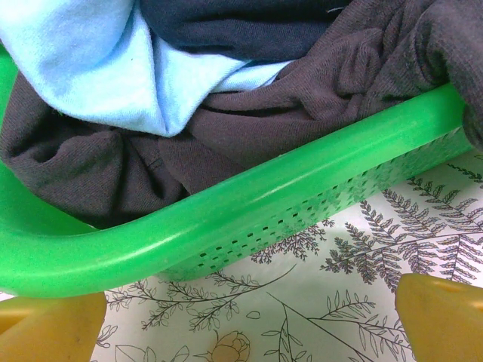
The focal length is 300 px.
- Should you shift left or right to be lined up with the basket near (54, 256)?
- left
